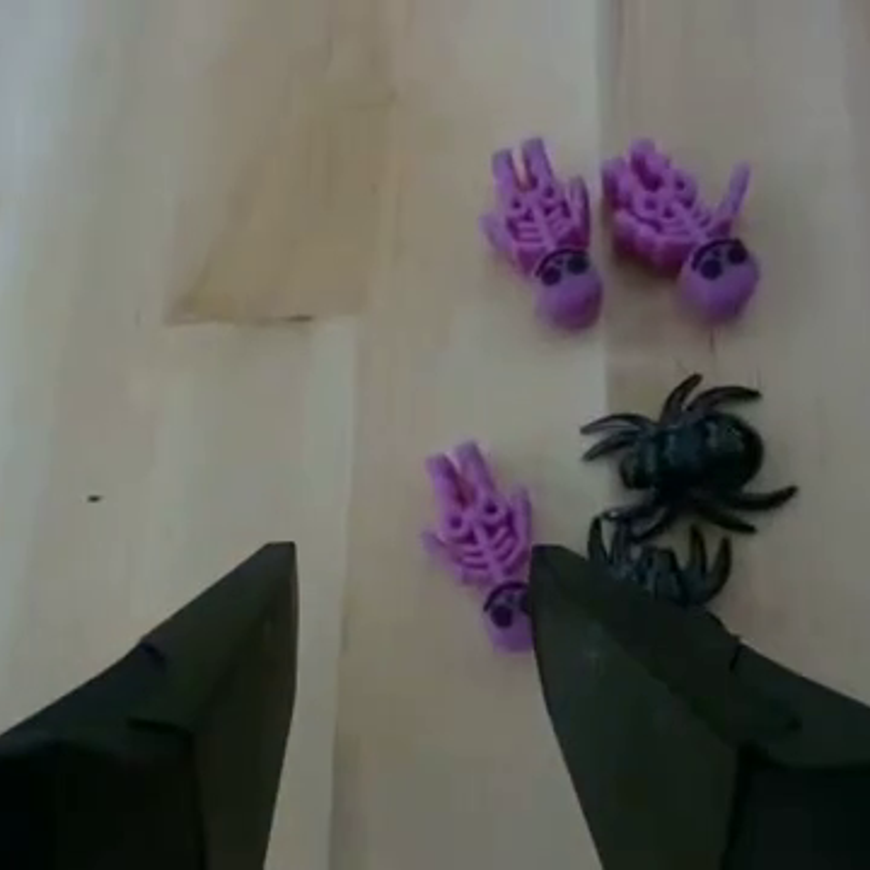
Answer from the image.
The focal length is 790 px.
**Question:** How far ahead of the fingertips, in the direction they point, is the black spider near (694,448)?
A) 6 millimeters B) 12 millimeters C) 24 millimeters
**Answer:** C

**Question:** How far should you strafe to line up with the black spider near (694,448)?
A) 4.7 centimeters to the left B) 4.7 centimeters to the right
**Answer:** B

